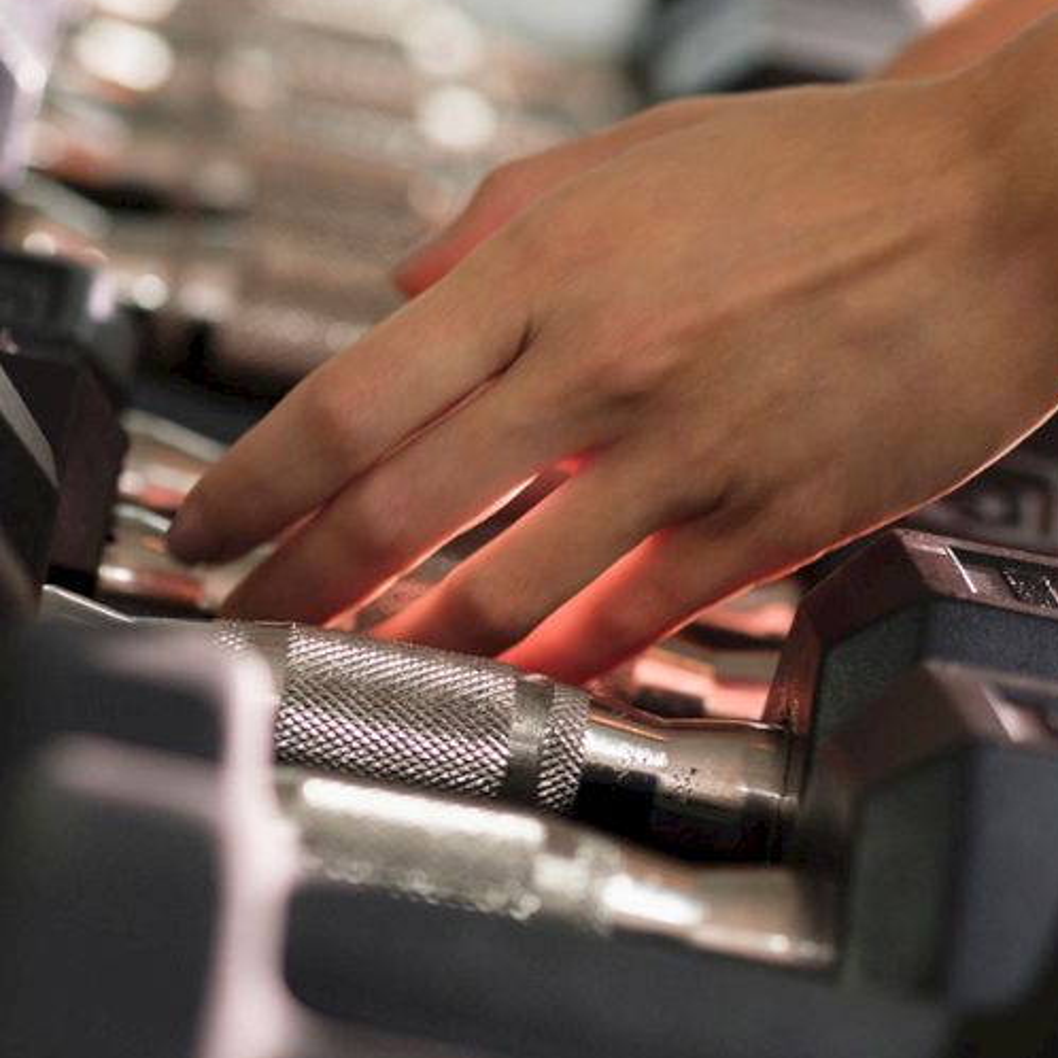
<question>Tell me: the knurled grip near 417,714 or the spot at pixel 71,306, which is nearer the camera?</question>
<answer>knurled grip near 417,714</answer>
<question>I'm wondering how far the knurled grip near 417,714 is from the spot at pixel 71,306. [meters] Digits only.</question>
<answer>0.176</answer>
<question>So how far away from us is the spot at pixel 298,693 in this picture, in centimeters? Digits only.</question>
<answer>56.3</answer>
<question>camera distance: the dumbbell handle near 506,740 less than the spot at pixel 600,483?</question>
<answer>yes</answer>
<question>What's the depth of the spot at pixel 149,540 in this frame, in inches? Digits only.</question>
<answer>27.7</answer>
